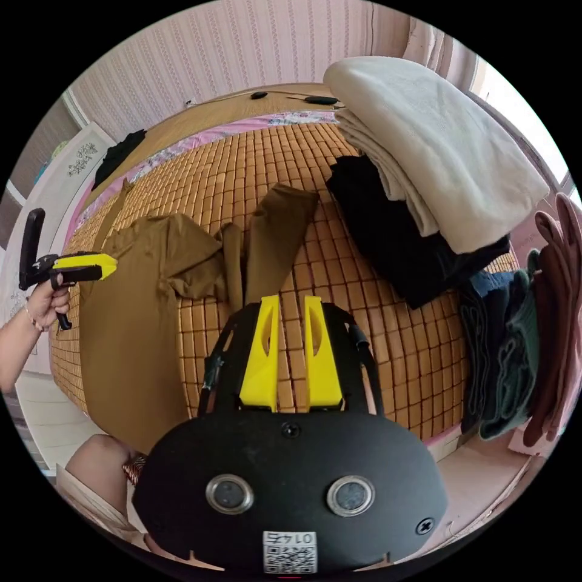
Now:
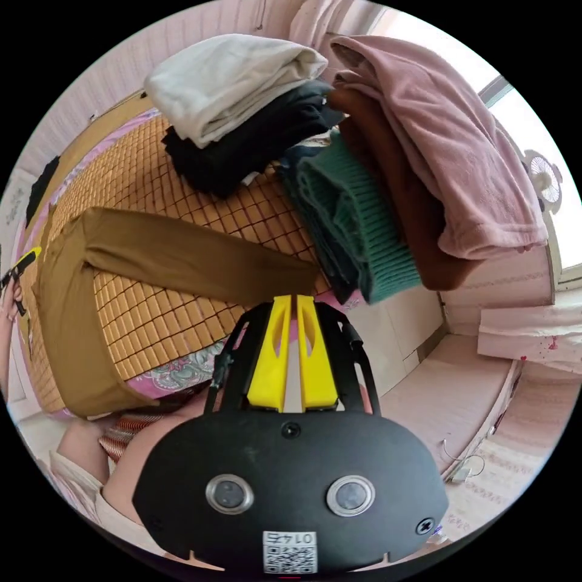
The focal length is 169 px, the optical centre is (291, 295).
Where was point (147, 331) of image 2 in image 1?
hidden
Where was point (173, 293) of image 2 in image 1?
hidden
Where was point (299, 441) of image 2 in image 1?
on the gripper
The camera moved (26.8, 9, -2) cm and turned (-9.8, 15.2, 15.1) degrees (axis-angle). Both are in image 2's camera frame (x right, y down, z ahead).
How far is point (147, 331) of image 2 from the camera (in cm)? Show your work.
Same point in image 1: hidden, so can't triangulate
Depth ≈ 25.9 cm
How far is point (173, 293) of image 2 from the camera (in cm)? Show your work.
Same point in image 1: hidden, so can't triangulate
Depth ≈ 27.7 cm
